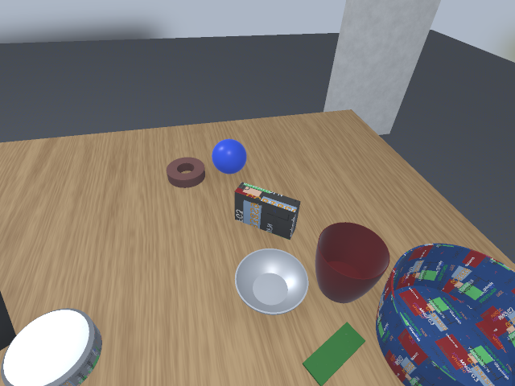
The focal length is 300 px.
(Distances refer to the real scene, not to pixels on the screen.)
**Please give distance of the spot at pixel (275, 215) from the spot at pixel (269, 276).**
8.9 cm

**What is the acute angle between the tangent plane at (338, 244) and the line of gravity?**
10 deg

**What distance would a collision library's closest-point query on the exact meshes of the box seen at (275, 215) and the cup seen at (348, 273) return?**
5.4 cm

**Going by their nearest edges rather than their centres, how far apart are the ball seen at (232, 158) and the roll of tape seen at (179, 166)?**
1.8 cm

